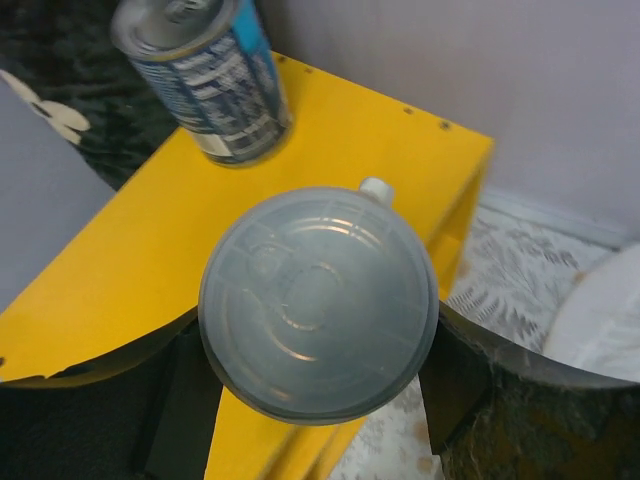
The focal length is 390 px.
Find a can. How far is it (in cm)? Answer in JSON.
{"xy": [201, 52], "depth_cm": 22.0}
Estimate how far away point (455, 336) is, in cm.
9.4
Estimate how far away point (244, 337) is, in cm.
10.0
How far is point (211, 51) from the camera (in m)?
0.222
